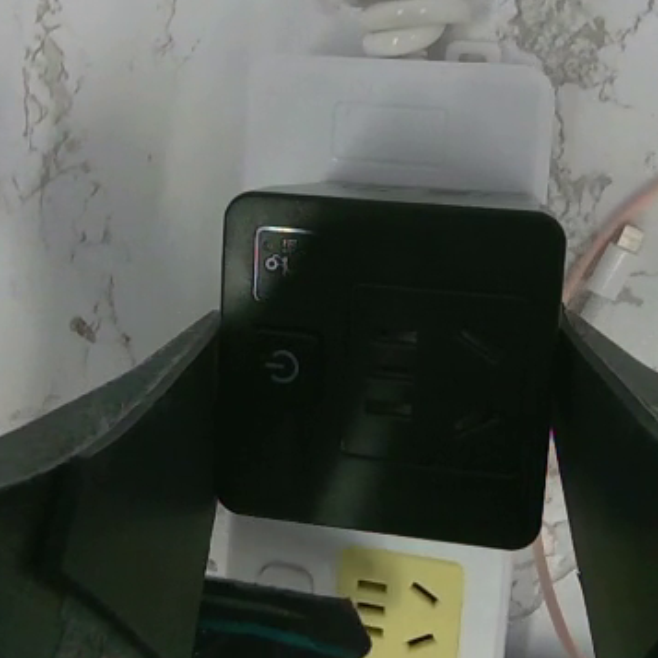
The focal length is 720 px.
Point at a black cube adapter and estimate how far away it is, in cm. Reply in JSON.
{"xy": [391, 316], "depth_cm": 12.2}
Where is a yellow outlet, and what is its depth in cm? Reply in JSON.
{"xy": [408, 598], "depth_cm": 18.8}
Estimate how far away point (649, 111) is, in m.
0.196
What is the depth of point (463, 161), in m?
0.189
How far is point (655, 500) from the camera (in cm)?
8.4
